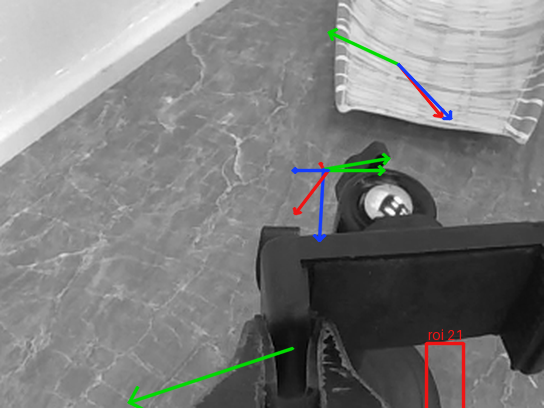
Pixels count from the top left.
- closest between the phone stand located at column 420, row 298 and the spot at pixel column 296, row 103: the phone stand located at column 420, row 298
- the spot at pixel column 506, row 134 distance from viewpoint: 385 mm
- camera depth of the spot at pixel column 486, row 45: 468 mm
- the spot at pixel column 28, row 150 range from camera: 417 mm
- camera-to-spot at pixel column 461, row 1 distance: 503 mm
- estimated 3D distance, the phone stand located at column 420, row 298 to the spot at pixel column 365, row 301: 16 mm
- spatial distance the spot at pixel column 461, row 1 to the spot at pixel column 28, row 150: 357 mm
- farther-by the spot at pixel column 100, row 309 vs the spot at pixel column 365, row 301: 191 mm
